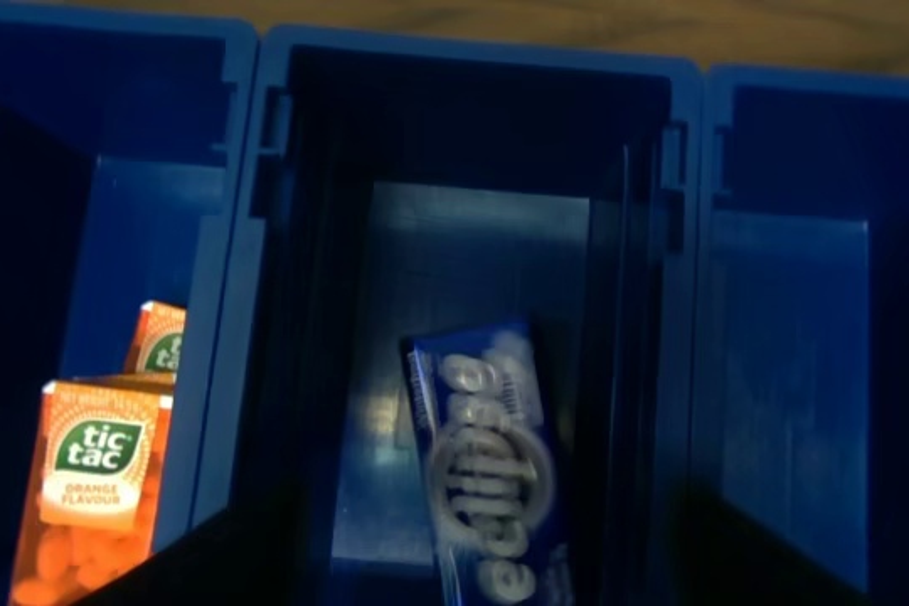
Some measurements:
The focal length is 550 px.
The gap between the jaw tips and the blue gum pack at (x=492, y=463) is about 1.9 inches.
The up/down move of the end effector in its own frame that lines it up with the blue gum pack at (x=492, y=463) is 1.2 inches down.
